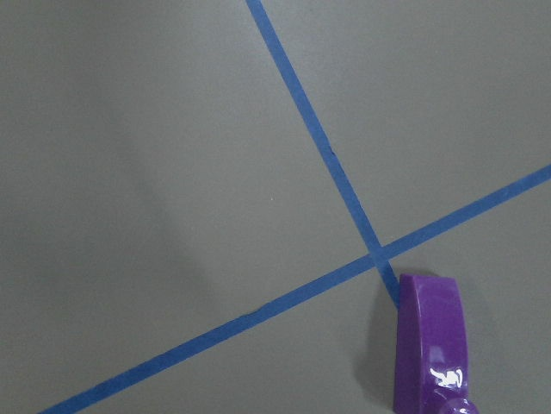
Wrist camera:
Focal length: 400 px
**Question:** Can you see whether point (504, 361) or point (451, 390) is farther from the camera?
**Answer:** point (504, 361)

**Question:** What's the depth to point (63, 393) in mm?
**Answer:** 255 mm

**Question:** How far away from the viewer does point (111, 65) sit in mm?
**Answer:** 277 mm

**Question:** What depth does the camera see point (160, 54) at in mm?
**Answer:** 281 mm

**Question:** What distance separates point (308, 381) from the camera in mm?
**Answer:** 270 mm

